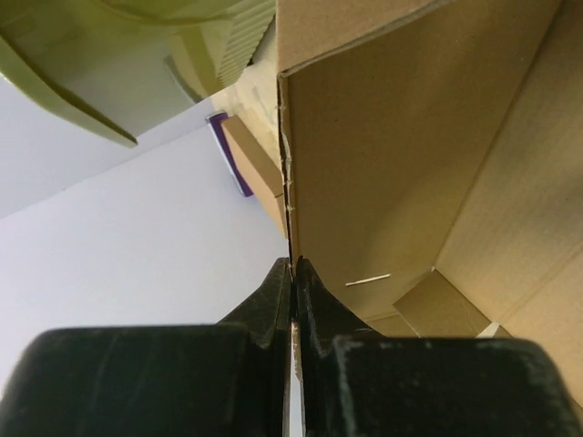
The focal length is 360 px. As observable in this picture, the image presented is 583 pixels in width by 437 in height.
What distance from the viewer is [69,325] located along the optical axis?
2.394 feet

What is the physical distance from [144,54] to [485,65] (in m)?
0.156

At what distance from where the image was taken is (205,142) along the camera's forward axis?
87.0 centimetres

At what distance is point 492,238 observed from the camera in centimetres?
19.0

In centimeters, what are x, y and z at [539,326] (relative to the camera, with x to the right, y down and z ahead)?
(13.0, 5.5, 19.1)

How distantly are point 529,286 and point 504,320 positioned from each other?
0.148 feet

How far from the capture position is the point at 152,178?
0.835 metres

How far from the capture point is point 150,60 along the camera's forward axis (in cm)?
19.2

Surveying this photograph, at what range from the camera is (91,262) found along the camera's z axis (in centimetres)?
77.0

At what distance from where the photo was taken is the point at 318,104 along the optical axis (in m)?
0.106

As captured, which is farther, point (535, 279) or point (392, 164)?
point (535, 279)

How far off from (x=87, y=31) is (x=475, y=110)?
15.6cm

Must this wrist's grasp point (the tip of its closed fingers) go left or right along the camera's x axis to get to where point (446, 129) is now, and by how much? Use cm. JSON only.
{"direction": "right", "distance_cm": 5.9}

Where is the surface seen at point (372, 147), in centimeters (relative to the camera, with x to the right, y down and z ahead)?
(2.7, -2.8, 13.2)

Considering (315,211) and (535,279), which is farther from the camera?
(535,279)

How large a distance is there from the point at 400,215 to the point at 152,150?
80.4 cm

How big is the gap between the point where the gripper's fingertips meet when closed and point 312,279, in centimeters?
3.3

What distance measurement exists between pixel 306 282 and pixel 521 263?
5.07 inches

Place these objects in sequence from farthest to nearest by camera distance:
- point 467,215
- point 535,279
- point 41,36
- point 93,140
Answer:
point 93,140, point 467,215, point 535,279, point 41,36

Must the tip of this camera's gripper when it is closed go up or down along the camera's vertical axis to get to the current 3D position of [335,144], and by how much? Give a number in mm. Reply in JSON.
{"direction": "up", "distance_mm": 45}

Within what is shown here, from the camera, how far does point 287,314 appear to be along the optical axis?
92mm

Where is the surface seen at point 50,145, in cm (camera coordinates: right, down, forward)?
(-48.0, -15.3, 68.5)

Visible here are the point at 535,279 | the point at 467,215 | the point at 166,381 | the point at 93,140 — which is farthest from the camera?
the point at 93,140

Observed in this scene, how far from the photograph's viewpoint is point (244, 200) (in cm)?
83.1

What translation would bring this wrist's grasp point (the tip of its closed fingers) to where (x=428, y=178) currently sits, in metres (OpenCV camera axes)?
(0.061, -0.039, 0.014)

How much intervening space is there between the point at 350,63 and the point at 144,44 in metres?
0.121

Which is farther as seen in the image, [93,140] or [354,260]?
[93,140]
